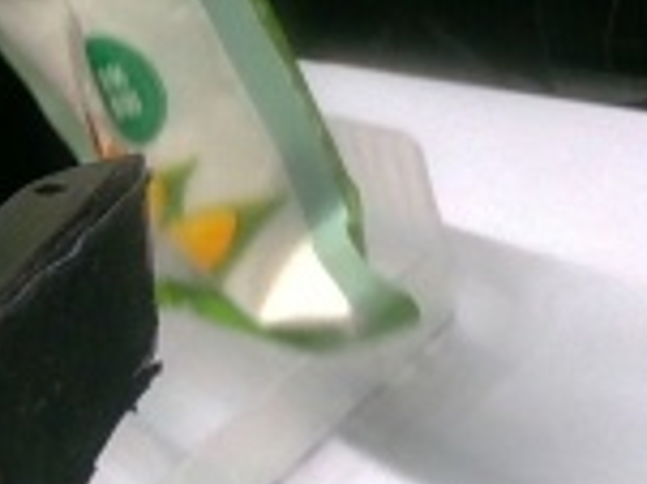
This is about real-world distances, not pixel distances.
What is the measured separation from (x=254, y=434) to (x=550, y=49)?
1.53 m

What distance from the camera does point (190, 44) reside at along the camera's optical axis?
0.670ft

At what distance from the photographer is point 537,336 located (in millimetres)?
424

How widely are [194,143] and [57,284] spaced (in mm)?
139

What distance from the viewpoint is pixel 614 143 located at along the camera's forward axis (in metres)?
0.54

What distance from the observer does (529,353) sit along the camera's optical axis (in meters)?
0.42

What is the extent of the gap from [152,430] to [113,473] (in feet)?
0.09

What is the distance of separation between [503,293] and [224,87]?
10.95 inches

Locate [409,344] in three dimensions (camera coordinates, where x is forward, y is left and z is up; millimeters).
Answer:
(428, -40, -46)

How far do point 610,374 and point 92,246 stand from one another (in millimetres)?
344

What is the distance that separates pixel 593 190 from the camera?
0.50 metres

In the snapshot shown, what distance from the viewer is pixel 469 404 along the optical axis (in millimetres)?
403

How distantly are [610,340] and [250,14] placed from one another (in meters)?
0.26

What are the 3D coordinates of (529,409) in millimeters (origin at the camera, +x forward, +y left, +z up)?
(389, -87, -70)

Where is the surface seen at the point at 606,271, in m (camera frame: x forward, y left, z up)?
(0.444, -0.138, -0.015)

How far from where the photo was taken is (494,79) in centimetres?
180.6

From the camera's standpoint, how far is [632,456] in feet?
1.16

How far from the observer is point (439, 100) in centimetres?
64.9
